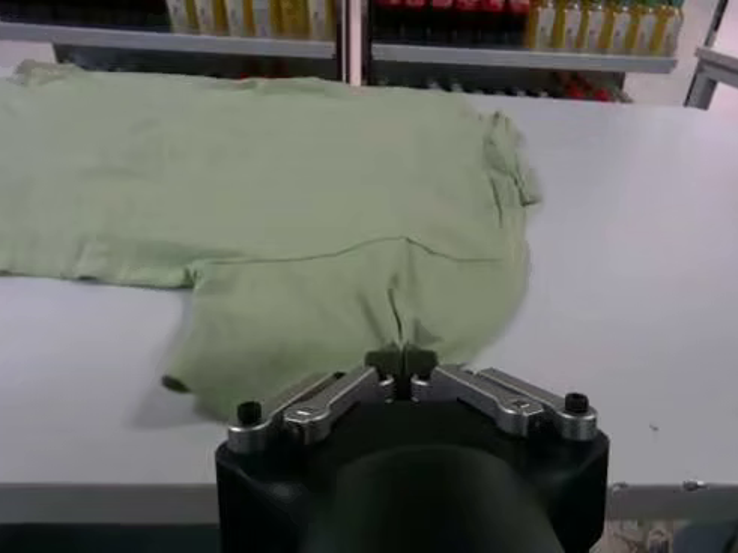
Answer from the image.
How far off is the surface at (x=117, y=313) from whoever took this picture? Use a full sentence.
The distance from the camera to the surface at (x=117, y=313) is 0.263 meters.
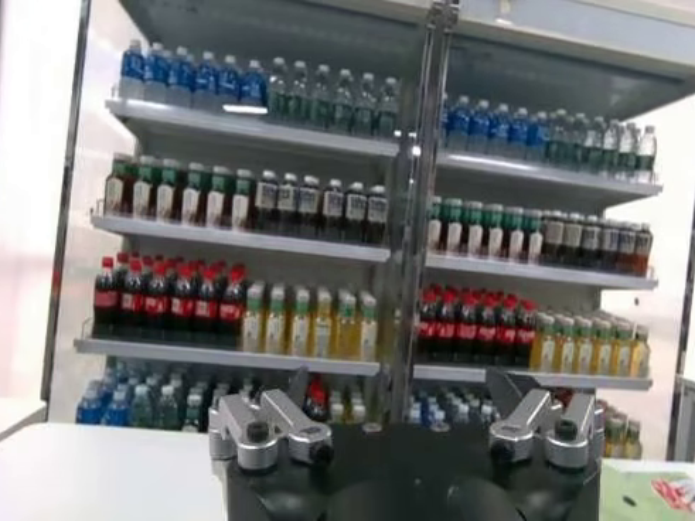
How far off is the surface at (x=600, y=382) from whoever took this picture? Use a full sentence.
The distance from the camera to the surface at (x=600, y=382) is 1.546 meters.
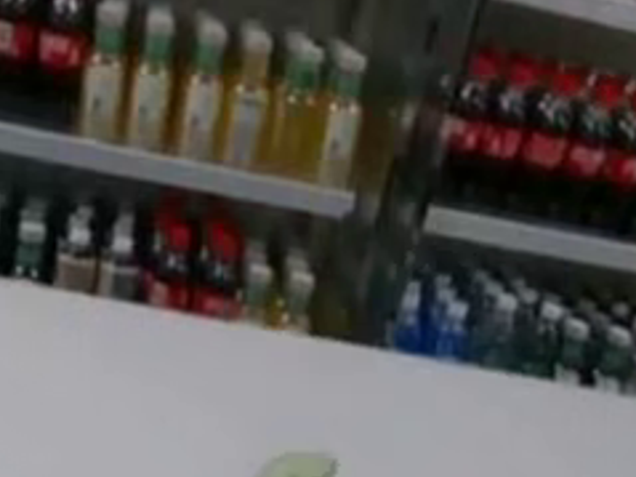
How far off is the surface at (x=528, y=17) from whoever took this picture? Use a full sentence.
The distance from the camera to the surface at (x=528, y=17) is 1.651 meters.
